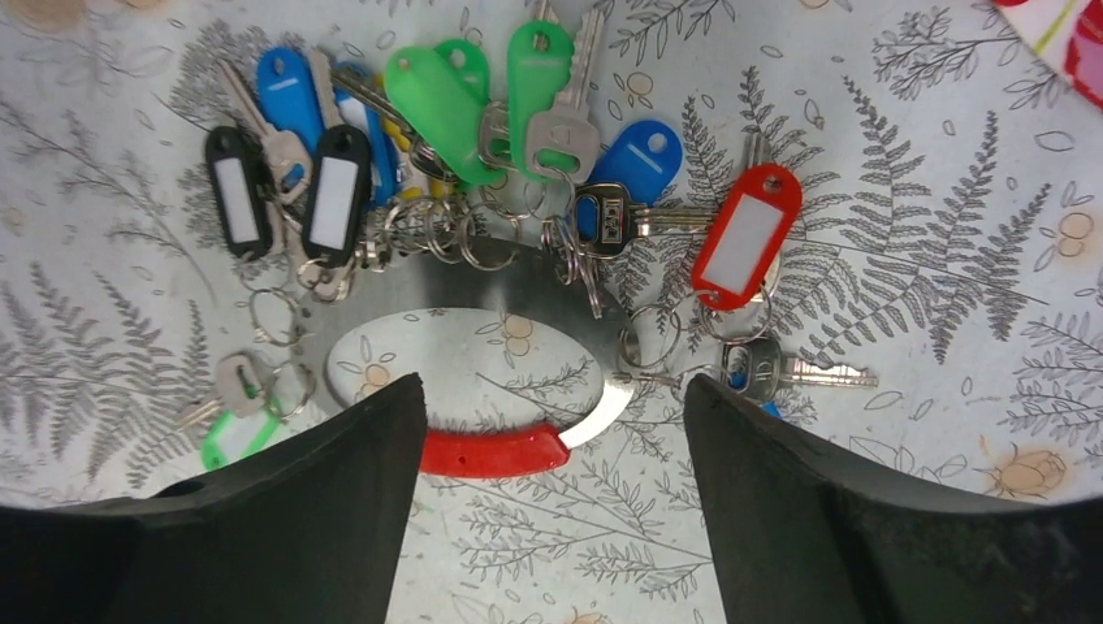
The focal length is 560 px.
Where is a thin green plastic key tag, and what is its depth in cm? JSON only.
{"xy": [435, 100], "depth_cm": 17.4}
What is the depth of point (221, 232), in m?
0.214
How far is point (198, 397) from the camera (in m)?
0.235
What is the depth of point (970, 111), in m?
0.166
